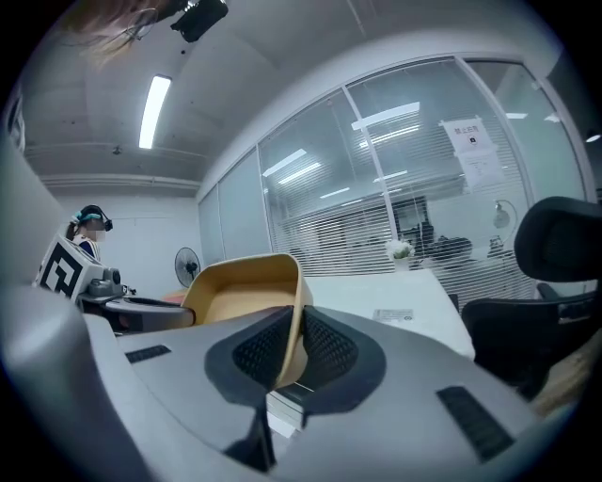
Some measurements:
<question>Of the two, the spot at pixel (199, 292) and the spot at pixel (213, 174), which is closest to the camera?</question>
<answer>spot at pixel (199, 292)</answer>
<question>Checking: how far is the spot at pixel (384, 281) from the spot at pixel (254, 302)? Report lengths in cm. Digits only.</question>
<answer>25.8</answer>
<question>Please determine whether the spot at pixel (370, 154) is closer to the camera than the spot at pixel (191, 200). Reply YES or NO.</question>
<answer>YES</answer>
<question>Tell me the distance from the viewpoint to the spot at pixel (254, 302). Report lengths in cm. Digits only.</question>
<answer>15.4</answer>
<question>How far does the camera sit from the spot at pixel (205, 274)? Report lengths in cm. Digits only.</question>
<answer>16.7</answer>
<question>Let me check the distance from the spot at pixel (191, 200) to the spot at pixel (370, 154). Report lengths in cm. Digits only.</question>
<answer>346.9</answer>
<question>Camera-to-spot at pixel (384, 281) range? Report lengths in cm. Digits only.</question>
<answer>27.0</answer>
